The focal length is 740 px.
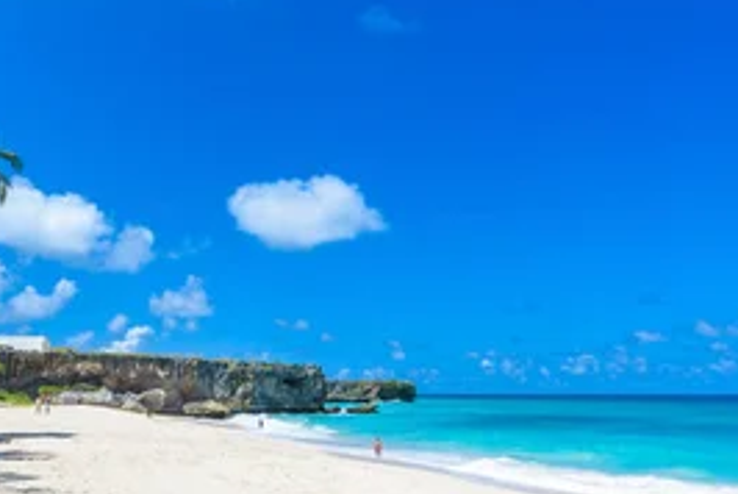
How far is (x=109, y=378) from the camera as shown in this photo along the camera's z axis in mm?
72067

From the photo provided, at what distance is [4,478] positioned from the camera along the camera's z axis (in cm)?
1014

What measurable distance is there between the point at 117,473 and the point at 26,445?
5410mm

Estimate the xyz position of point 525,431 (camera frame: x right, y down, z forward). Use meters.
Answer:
(9.62, 12.08, 49.32)

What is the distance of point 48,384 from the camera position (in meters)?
66.7

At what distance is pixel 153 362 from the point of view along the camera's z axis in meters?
74.6

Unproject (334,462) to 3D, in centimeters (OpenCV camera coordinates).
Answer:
(-98, 559, 1886)

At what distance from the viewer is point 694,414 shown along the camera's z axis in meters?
78.6

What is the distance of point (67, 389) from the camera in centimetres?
6393

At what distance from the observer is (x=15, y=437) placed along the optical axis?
18370 millimetres

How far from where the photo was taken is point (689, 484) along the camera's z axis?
2227 centimetres

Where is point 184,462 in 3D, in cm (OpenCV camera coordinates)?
(-402, 468, 1529)

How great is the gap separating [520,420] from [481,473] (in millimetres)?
44105

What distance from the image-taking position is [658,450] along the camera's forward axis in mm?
34794
